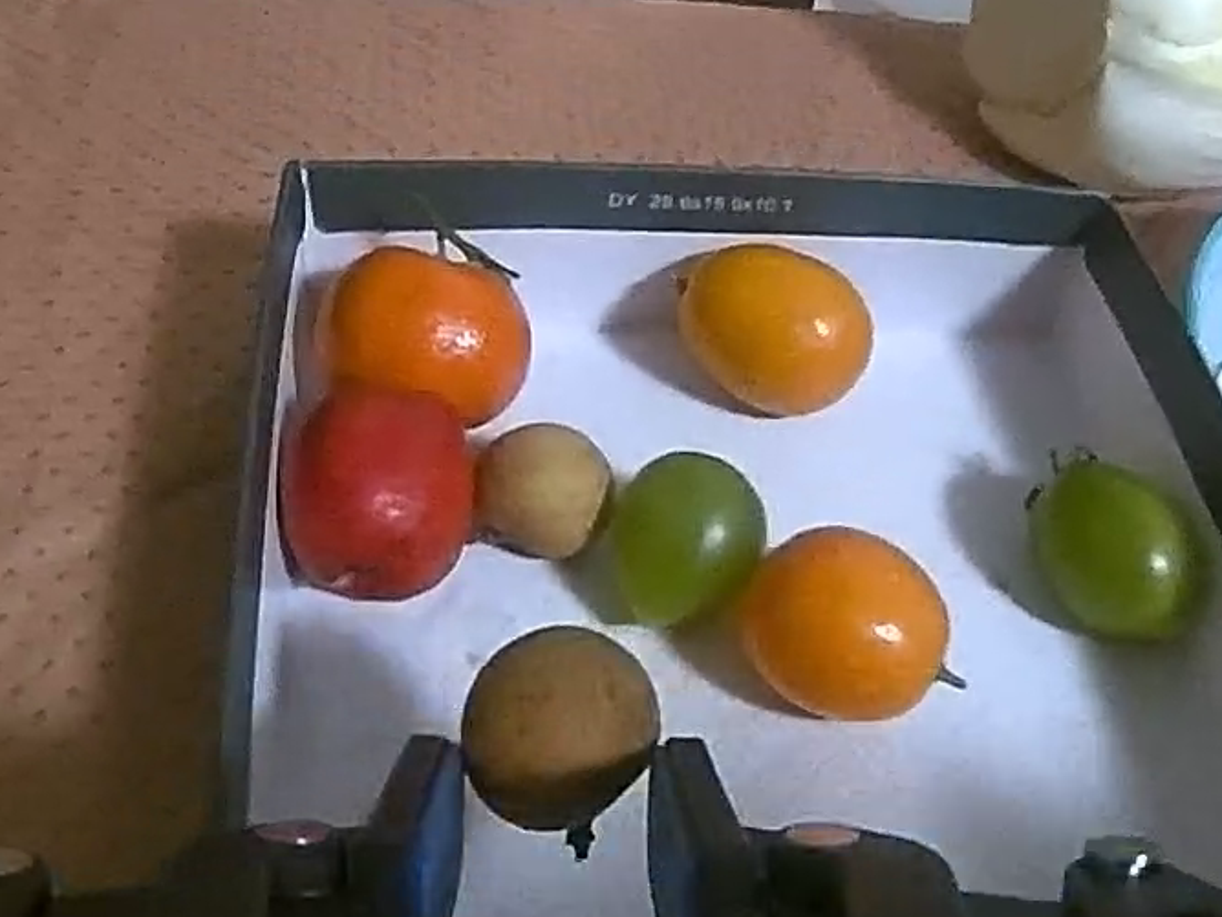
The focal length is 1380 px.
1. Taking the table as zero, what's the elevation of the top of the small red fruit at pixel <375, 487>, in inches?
around 1.2 inches
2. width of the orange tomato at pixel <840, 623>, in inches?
around 1.3 inches
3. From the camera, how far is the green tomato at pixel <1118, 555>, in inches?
around 8.9 inches
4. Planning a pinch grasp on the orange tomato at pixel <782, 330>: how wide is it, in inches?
around 1.4 inches
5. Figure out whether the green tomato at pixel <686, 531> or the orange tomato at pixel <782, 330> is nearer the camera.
the green tomato
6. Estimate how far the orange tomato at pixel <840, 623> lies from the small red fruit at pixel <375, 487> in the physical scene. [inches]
around 2.9 inches
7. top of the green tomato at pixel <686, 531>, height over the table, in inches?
around 1.0 inches
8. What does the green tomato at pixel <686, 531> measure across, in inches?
around 1.0 inches
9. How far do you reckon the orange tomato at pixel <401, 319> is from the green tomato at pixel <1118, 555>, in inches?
around 5.2 inches
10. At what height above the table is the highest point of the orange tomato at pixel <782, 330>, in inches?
around 1.2 inches
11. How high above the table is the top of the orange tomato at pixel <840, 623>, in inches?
around 1.2 inches
